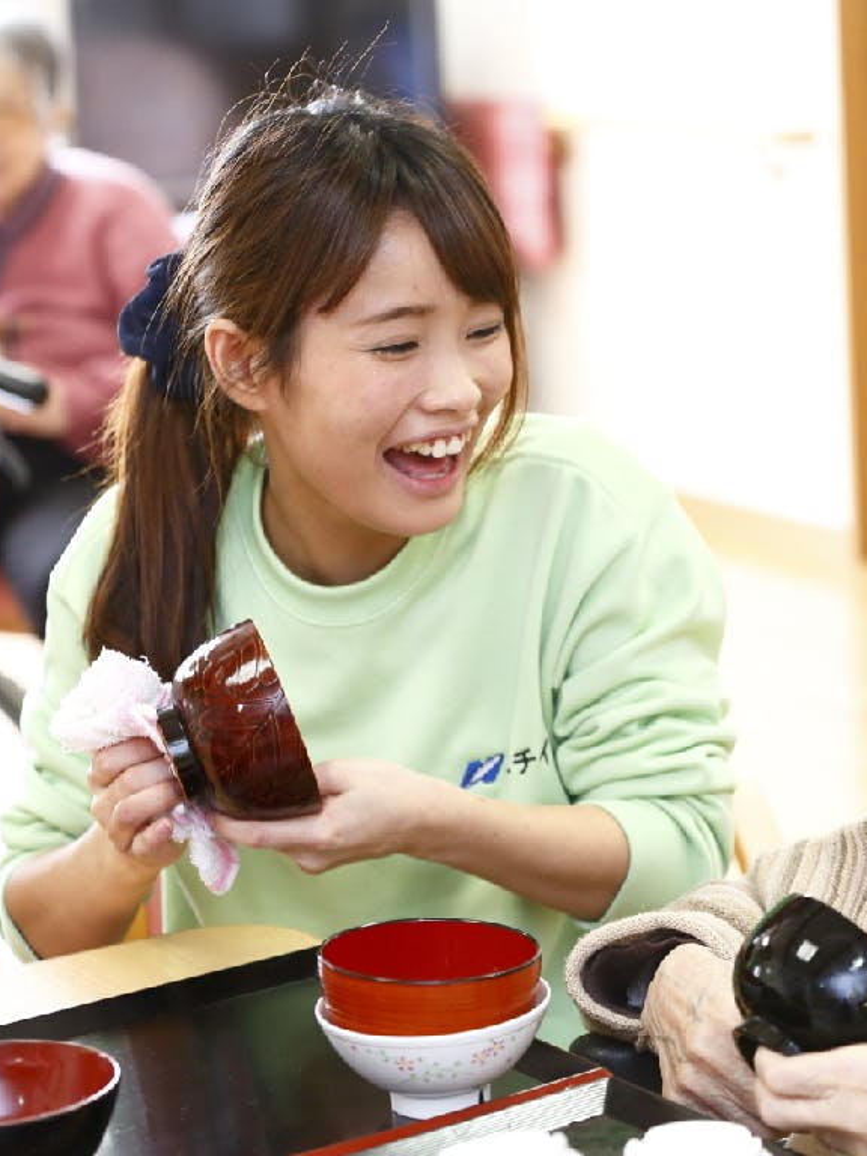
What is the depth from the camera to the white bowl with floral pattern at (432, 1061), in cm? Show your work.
Edge pixels: (314, 1014), (550, 1000)
Real span across the line of sight ≈ 12.5 cm
Span in pixels = sqrt((550 - 314)^2 + (1014 - 1000)^2) = 236 px
Focal length ≈ 4570 px
Depth = focal length * real span / span in pixels = 4570 * 12.5 / 236 = 242.1 cm
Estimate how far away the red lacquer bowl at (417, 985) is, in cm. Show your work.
Edge pixels: (318, 978), (542, 978)
Real span across the line of sight ≈ 12.0 cm
Span in pixels = 542 - 318 = 224 px
Depth = focal length * real span / span in pixels = 4570 * 12.0 / 224 = 244.8 cm
